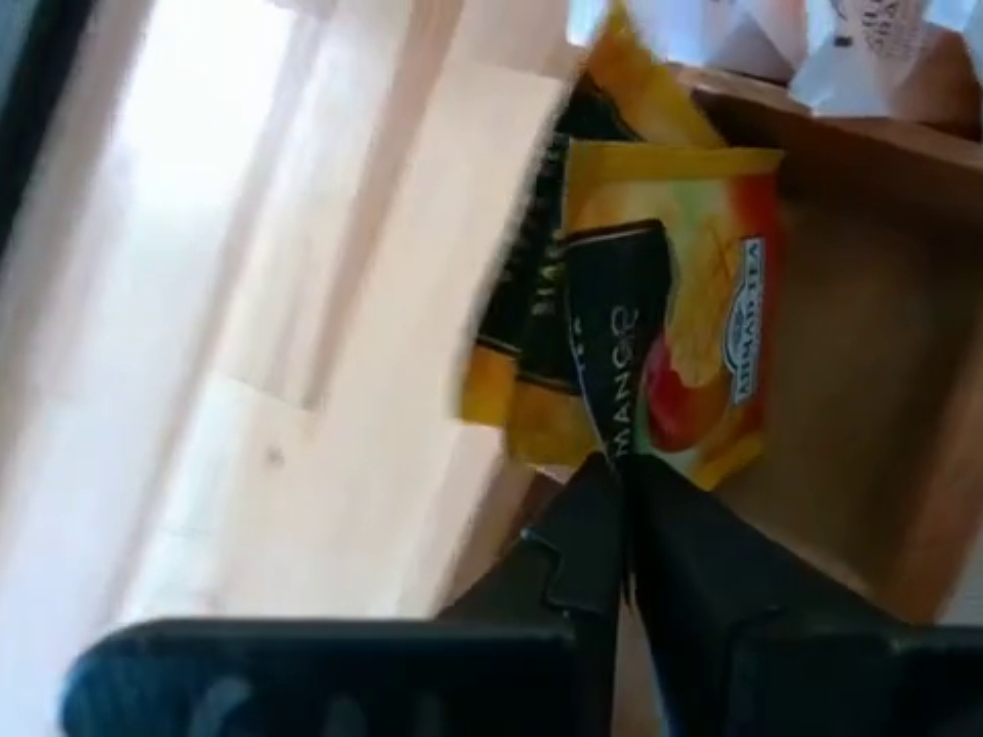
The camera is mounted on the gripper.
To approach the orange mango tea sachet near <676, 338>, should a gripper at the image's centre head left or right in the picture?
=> right
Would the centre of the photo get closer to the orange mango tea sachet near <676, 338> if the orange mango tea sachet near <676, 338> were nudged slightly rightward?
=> no
